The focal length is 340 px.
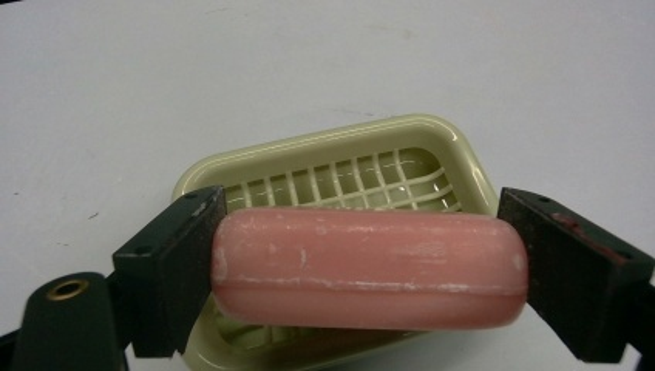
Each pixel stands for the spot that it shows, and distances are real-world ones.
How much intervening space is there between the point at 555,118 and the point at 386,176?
11.4 centimetres

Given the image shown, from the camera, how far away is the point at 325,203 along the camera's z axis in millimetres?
143

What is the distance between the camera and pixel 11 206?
6.34 inches

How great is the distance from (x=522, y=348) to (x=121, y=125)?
0.222 m

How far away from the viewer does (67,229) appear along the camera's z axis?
156 millimetres

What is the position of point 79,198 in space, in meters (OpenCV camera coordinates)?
(-0.122, 0.006, 0.163)

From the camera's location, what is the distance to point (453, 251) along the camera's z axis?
7.6 centimetres

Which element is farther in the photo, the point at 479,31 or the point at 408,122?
the point at 479,31

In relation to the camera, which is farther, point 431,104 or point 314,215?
point 431,104

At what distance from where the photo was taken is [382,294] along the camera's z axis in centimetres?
7.4

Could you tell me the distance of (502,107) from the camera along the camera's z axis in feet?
0.628

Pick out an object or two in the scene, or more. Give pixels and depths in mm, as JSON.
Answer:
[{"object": "pink soap bar", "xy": [368, 268], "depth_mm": 75}, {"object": "soap dish", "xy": [433, 139], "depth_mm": 145}]

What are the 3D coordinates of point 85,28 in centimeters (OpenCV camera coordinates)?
(-16.1, -10.5, 22.1)

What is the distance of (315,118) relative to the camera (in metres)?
0.187

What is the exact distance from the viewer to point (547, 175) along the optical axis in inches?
6.69

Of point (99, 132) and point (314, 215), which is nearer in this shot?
point (314, 215)

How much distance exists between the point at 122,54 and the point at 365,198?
0.183m

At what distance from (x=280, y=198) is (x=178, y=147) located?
72 millimetres
